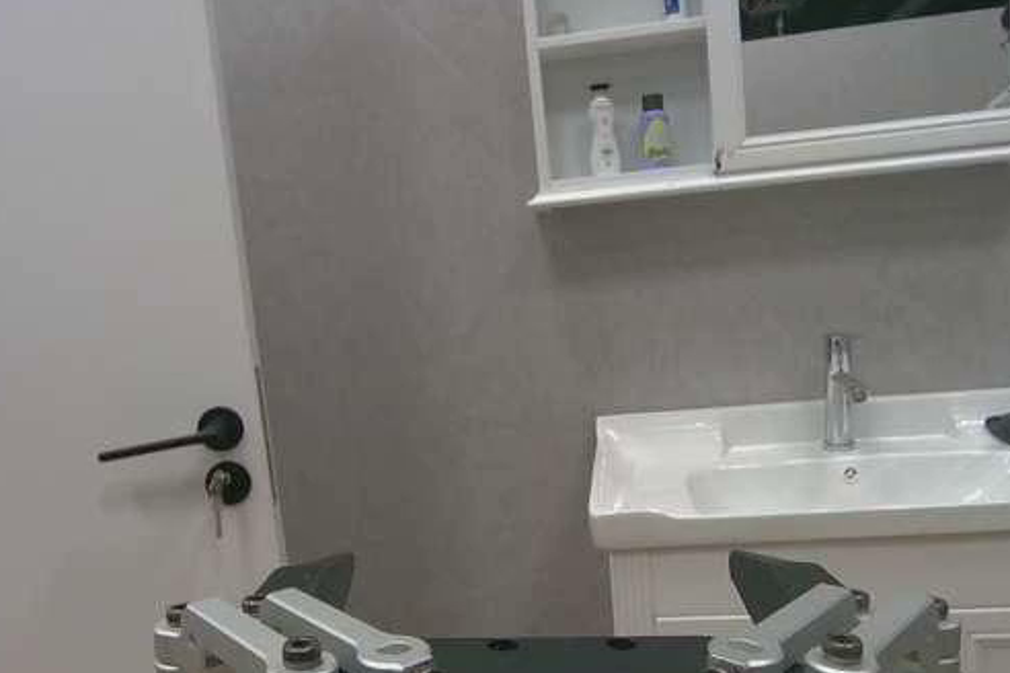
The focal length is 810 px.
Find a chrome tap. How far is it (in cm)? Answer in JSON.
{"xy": [848, 390], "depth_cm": 126.6}
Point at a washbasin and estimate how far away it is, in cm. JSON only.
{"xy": [733, 474], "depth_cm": 126.2}
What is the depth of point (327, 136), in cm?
140.5
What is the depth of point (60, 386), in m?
0.906
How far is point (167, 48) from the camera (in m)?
0.861
